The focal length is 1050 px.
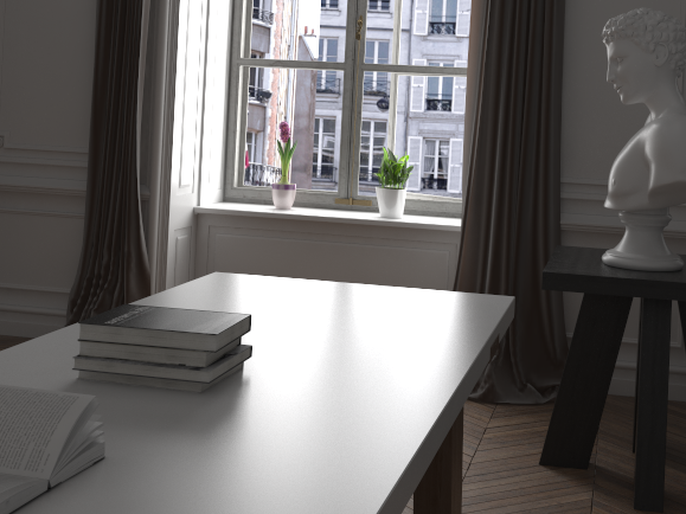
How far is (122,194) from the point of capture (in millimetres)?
5279

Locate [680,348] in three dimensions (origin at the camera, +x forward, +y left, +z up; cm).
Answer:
(478, -155, -42)

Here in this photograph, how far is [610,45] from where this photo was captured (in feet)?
11.8

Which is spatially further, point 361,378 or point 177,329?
point 361,378

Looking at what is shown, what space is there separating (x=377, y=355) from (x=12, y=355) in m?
0.71

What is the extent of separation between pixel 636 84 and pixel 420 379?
1.93m

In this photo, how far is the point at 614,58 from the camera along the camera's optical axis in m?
3.60

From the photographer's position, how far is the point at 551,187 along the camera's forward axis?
4.74 metres

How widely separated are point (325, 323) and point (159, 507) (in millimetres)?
1157

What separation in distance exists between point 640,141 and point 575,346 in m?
0.79

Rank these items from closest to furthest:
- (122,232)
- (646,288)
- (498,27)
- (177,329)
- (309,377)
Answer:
(177,329), (309,377), (646,288), (498,27), (122,232)

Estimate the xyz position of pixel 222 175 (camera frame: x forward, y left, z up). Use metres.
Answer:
(5.95, 0.68, 0.46)

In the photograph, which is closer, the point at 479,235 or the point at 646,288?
the point at 646,288

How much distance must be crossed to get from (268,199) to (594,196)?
76.4 inches

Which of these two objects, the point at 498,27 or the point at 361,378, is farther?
the point at 498,27

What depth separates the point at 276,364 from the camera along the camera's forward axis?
6.98 ft

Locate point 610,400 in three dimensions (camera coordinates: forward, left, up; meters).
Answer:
(4.75, -1.20, -0.65)

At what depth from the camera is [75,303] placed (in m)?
5.40

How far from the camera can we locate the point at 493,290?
15.9 feet

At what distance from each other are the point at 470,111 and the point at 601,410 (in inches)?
63.0

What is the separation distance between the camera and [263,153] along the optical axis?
874 centimetres

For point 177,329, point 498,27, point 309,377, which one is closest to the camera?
point 177,329

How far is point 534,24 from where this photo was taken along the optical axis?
4.62 metres
